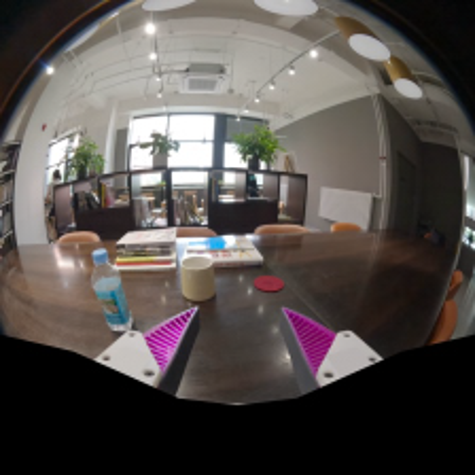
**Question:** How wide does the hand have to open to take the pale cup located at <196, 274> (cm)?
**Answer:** approximately 7.7 cm

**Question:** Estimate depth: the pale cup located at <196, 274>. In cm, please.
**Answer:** approximately 41.6 cm

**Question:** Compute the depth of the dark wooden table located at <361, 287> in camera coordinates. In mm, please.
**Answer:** approximately 480 mm

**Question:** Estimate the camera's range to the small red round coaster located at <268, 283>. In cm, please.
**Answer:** approximately 52.5 cm

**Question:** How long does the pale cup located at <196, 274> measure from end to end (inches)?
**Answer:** approximately 4.6 in

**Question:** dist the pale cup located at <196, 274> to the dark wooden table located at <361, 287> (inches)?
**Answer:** approximately 19.7 in

